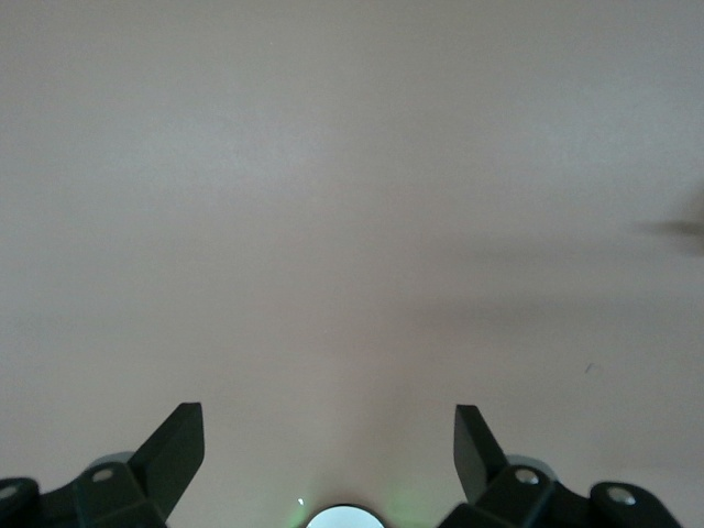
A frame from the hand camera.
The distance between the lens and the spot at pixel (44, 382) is 69 cm.
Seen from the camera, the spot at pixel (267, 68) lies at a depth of 59 cm.
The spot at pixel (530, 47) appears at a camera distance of 57 cm.
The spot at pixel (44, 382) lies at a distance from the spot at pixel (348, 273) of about 53 cm.
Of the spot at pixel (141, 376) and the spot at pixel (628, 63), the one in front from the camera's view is the spot at pixel (628, 63).
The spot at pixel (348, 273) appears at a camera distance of 64 cm.
